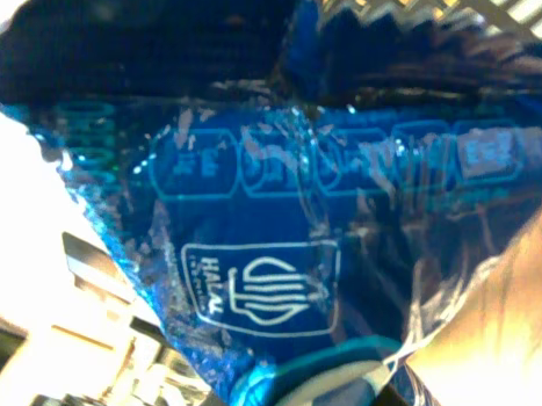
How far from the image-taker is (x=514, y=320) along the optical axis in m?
0.268

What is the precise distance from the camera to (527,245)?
11.25 inches

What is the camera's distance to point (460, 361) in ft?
0.970

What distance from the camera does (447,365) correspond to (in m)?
0.304

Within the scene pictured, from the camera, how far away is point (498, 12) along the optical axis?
9.27 inches

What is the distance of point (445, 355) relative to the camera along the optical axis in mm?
311

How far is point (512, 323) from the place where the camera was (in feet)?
0.881

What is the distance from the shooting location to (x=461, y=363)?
0.294 meters

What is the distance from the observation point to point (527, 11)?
0.231 m
